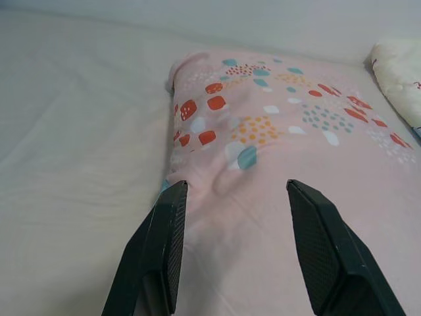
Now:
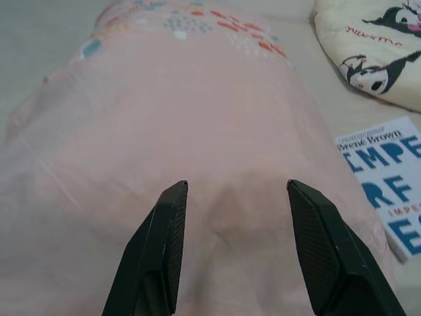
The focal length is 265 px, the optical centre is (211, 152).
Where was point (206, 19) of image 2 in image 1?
[332, 105]
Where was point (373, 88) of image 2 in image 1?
out of view
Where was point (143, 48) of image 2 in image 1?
[305, 162]
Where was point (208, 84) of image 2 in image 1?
[395, 219]
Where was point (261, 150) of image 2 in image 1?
out of view
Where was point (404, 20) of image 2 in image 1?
out of view
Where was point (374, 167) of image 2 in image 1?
out of view
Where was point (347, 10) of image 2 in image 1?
[411, 62]
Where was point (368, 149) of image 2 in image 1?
out of view
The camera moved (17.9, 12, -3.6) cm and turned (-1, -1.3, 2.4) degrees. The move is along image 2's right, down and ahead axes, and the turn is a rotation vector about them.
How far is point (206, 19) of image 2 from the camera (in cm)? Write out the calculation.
Match in image 1: (332, 105)
Lens distortion: small
Without the rotation = (332, 105) rotated by (1, 1.3, -2.4) degrees = (338, 94)
Parallax in x = 338 - 206 = 132 px
Pixels from centre = 338 - 211 = 127 px
Depth = (focal length * move right - pixels from centre * move ahead) / parallax = (265 * 17.9 - 127 * (-3.6)) / 132 = (4743.5 - (-457.2)) / 132 = 5200.7 / 132 = 39.4 cm
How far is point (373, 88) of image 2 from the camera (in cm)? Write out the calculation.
Match in image 1: out of view, so can't triangulate
Depth ≈ 54.8 cm
